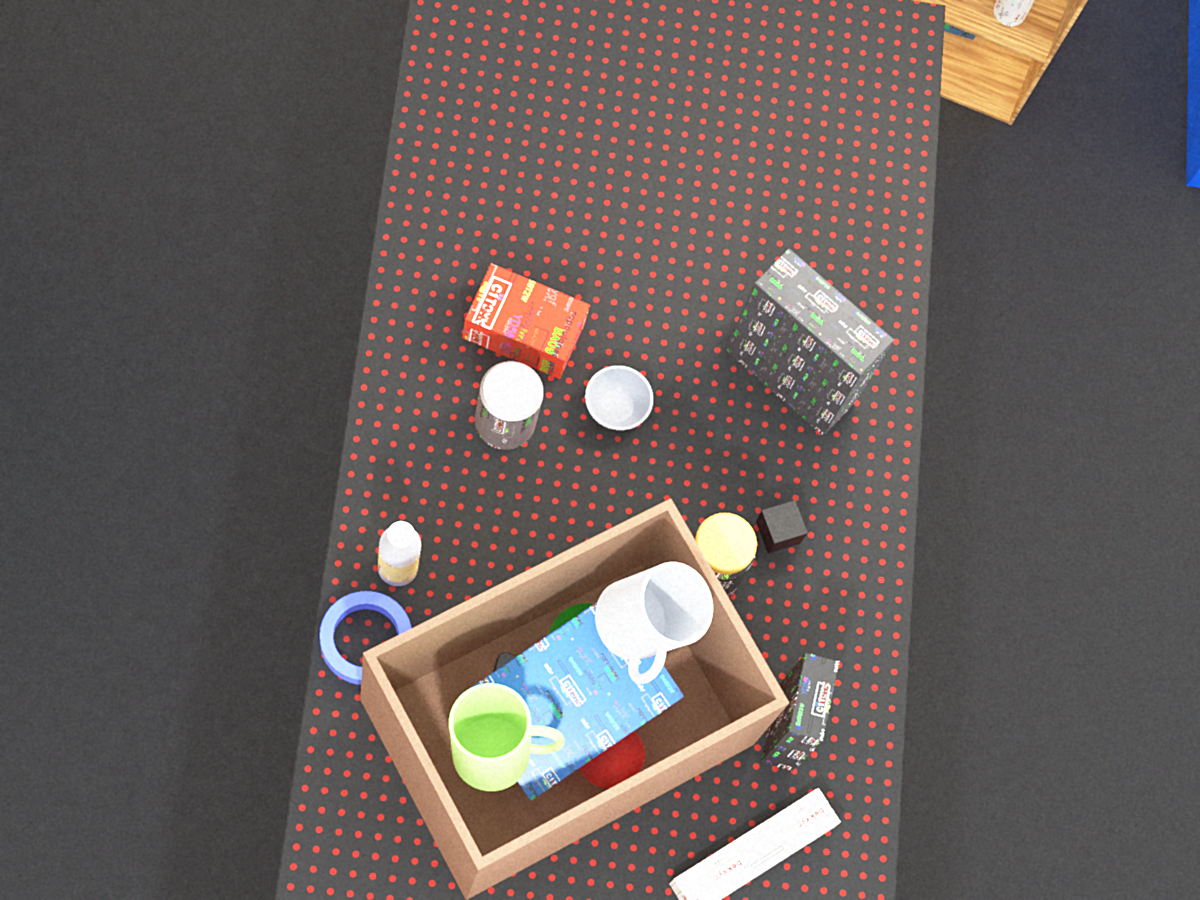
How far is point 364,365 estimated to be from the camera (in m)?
2.742

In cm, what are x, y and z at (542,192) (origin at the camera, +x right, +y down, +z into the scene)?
(-7.2, -32.4, 284.5)

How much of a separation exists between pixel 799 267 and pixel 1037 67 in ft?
4.069

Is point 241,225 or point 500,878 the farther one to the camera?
point 241,225

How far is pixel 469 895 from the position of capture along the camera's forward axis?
8.264ft

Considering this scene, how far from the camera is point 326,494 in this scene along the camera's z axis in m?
3.448

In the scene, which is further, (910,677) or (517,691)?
(910,677)

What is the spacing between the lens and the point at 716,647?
8.399 ft

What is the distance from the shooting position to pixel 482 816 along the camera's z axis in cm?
257.5

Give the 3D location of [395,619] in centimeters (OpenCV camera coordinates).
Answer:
(-23.7, 19.6, 261.8)

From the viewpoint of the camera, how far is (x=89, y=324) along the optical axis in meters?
3.495

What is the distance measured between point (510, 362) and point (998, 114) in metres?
1.457

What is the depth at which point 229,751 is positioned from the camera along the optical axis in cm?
330.3

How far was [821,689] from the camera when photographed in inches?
98.20

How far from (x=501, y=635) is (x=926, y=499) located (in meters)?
1.120

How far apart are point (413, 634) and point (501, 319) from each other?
1.549ft

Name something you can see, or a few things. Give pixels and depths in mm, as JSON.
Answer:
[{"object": "box", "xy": [757, 850], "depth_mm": 2562}]

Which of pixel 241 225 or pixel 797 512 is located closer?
pixel 797 512
